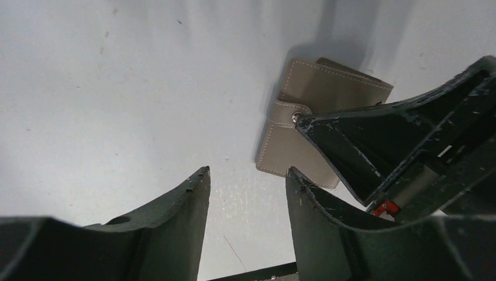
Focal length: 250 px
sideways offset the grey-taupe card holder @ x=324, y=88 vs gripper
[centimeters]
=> 6.5 centimeters to the right
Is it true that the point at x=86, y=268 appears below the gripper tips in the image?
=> yes
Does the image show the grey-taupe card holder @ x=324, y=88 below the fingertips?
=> no
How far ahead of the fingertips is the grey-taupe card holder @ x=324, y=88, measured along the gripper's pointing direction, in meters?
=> 0.088 meters
